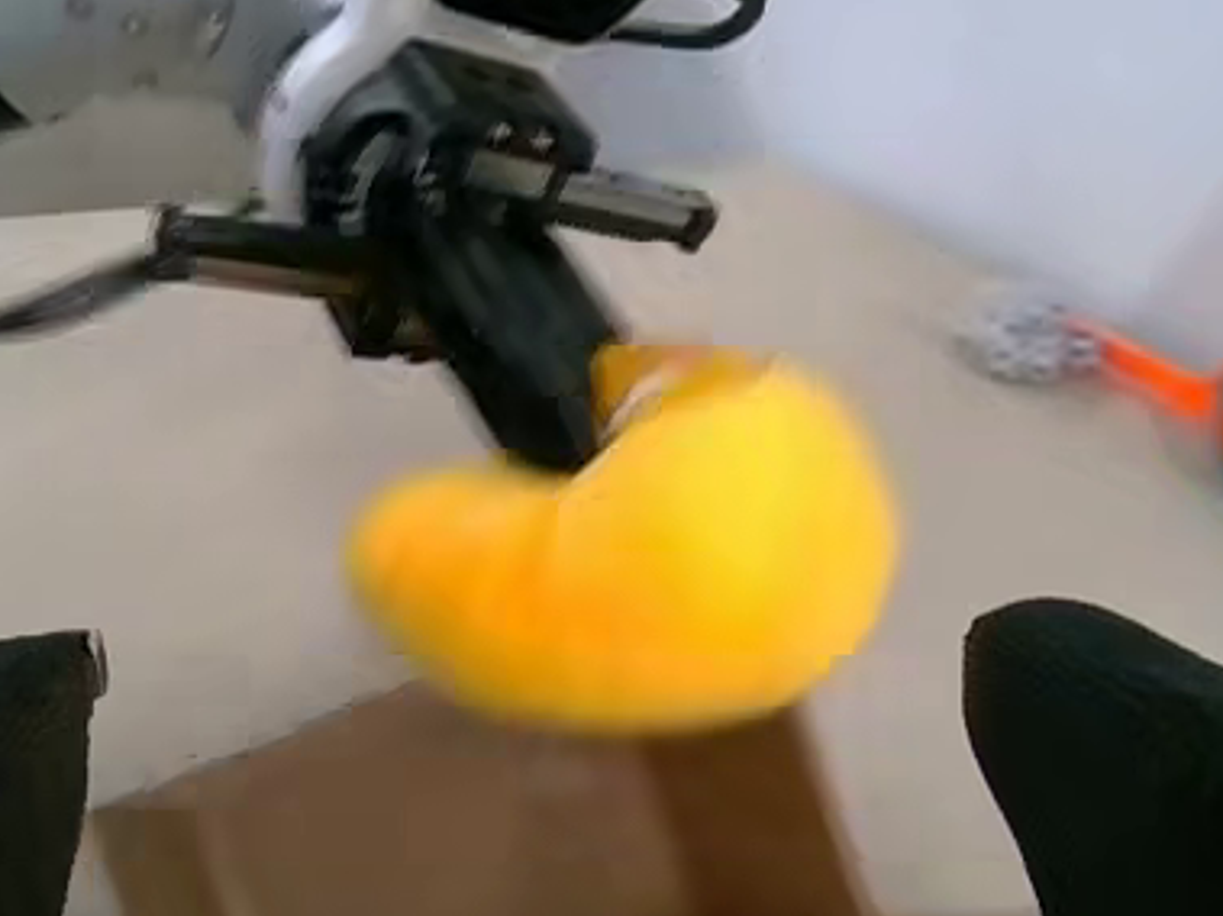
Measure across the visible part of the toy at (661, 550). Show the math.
Actual span ≈ 7.1 cm
Edge pixels: (448, 689), (857, 424)
Apparent span = √((857 - 448)² + (689 - 424)²) = 487 px
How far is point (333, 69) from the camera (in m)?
0.243
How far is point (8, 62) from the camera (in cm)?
27.9
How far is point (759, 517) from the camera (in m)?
0.168
